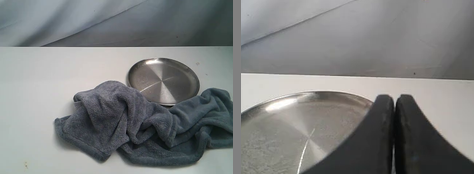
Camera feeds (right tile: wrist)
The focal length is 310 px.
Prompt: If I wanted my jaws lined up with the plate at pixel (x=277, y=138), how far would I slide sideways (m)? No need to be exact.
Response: left by 0.17

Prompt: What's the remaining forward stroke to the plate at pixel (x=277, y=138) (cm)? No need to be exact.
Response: 31

